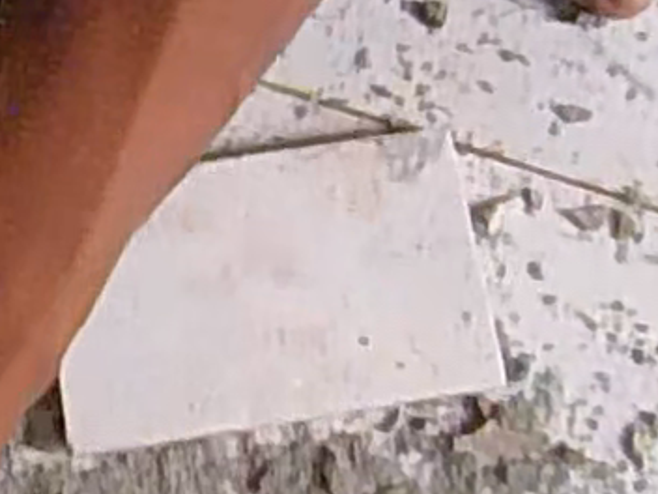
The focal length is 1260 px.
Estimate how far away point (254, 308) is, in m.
0.424
